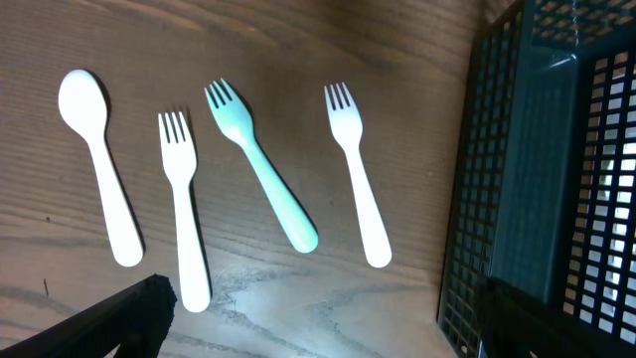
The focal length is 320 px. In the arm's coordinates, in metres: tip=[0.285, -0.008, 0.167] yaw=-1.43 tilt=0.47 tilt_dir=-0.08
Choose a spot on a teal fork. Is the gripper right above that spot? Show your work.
Teal fork: at (231, 113)
Where the gripper would land: (296, 220)
Gap right in the image ~ -0.053 m
Gap up in the image ~ 0.085 m
Image right, in the arm's axes = (cos(yaw), sin(yaw)) = (cos(-1.43), sin(-1.43)) = (0.140, -0.990)
Image up, in the arm's axes = (-sin(yaw), cos(yaw)) = (0.990, 0.140)
Move = gap right * image right + gap up * image up = -0.053 * (0.140, -0.990) + 0.085 * (0.990, 0.140) = (0.077, 0.064) m
Target = tip + move = (0.285, -0.008) + (0.077, 0.064) = (0.362, 0.056) m
Distance to move = sqrt(0.077**2 + 0.064**2) = 0.100 m
Lined up (within 0.02 m)? 0.100 >= 0.02, so no
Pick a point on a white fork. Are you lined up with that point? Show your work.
White fork: at (177, 145)
Where the gripper would land: (296, 220)
Gap right in the image ~ -0.097 m
Gap up in the image ~ 0.060 m
Image right, in the arm's axes = (cos(yaw), sin(yaw)) = (cos(-1.43), sin(-1.43)) = (0.140, -0.990)
Image up, in the arm's axes = (-sin(yaw), cos(yaw)) = (0.990, 0.140)
Move = gap right * image right + gap up * image up = -0.097 * (0.140, -0.990) + 0.060 * (0.990, 0.140) = (0.046, 0.104) m
Target = tip + move = (0.285, -0.008) + (0.046, 0.104) = (0.331, 0.096) m
Distance to move = sqrt(0.046**2 + 0.104**2) = 0.114 m
Lined up (within 0.02 m)? 0.114 >= 0.02, so no
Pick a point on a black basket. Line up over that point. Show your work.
Black basket: at (542, 223)
Where the gripper would land: (296, 220)
Gap right in the image ~ 0.220 m
Gap up in the image ~ -0.004 m
Image right, in the arm's axes = (cos(yaw), sin(yaw)) = (cos(-1.43), sin(-1.43)) = (0.140, -0.990)
Image up, in the arm's axes = (-sin(yaw), cos(yaw)) = (0.990, 0.140)
Move = gap right * image right + gap up * image up = 0.220 * (0.140, -0.990) + (-0.004) * (0.990, 0.140) = (0.027, -0.218) m
Target = tip + move = (0.285, -0.008) + (0.027, -0.218) = (0.312, -0.226) m
Distance to move = sqrt(0.027**2 + (-0.218)**2) = 0.220 m
Lined up before moving (within 0.02 m)? 0.220 >= 0.02, so no
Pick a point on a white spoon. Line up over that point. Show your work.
White spoon: at (80, 97)
Where the gripper would land: (296, 220)
Gap right in the image ~ -0.170 m
Gap up in the image ~ 0.097 m
Image right, in the arm's axes = (cos(yaw), sin(yaw)) = (cos(-1.43), sin(-1.43)) = (0.140, -0.990)
Image up, in the arm's axes = (-sin(yaw), cos(yaw)) = (0.990, 0.140)
Move = gap right * image right + gap up * image up = -0.170 * (0.140, -0.990) + 0.097 * (0.990, 0.140) = (0.072, 0.182) m
Target = tip + move = (0.285, -0.008) + (0.072, 0.182) = (0.357, 0.174) m
Distance to move = sqrt(0.072**2 + 0.182**2) = 0.196 m
Lined up before moving (within 0.02 m)? 0.196 >= 0.02, so no
